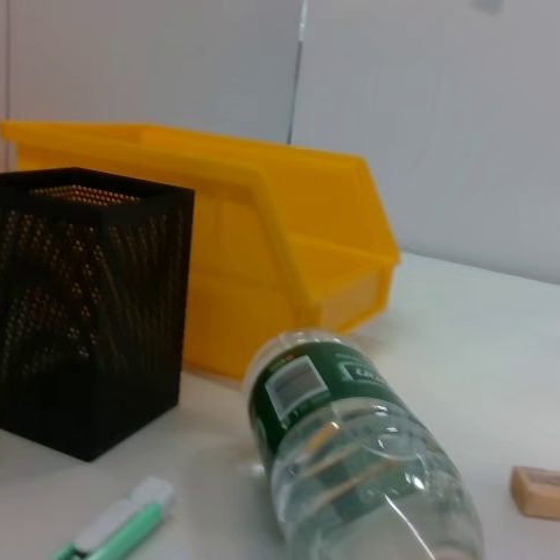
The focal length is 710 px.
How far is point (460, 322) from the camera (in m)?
0.553
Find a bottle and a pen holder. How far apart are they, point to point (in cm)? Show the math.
Bottle: at (351, 456), depth ≈ 22.2 cm
Pen holder: at (77, 309), depth ≈ 28.6 cm
Gap across the image ≈ 11.0 cm
Depth gap = 28.6 - 22.2 = 6.4 cm
Straight-line distance = √(gap across the image² + depth gap²) = √(11.0² + 6.4²) = 12.7 cm
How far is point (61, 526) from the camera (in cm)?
25.8
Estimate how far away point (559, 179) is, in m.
0.712
